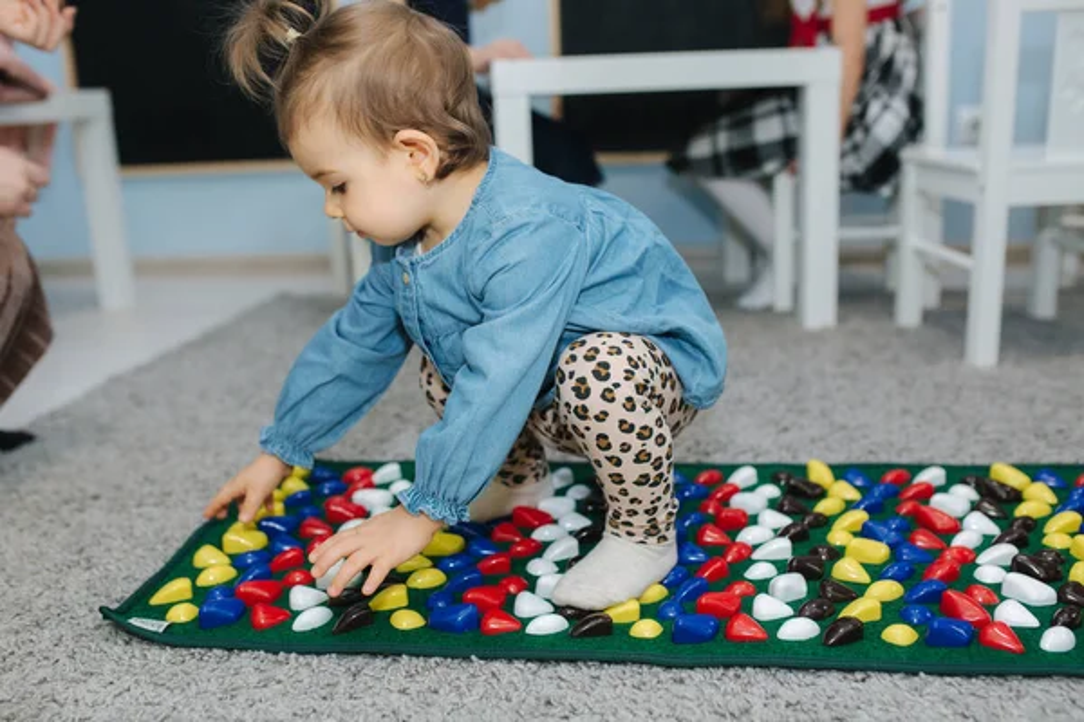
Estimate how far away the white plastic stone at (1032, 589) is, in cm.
82.6
